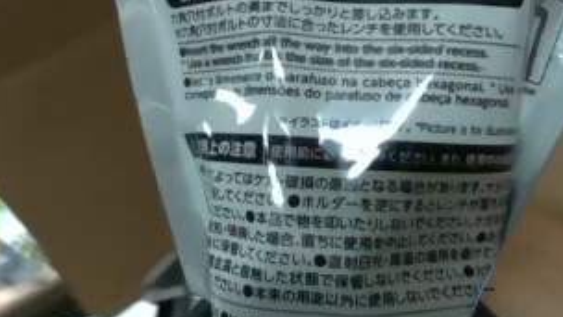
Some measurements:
Not the pixel distance, the real one: how far is the point at <19, 180> from the point at <504, 156>? (Unit: metres) Answer in JSON. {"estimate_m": 1.112}
Who's closer to the camera, the point at <367, 217> or the point at <19, 180>? Answer in JSON. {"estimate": "point at <367, 217>"}
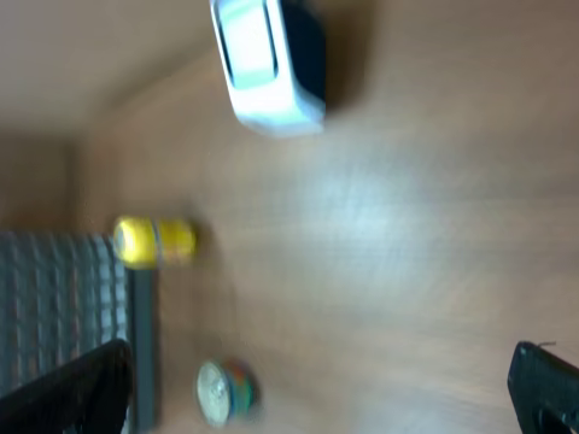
Not the pixel distance, the real one: how far is the point at <484, 35> from the point at <217, 116>? (Unit: metres) Answer in JSON. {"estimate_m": 0.341}
Who's closer to the camera, the point at <513, 220> or the point at <217, 116>? Answer in JSON. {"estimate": "point at <513, 220>"}
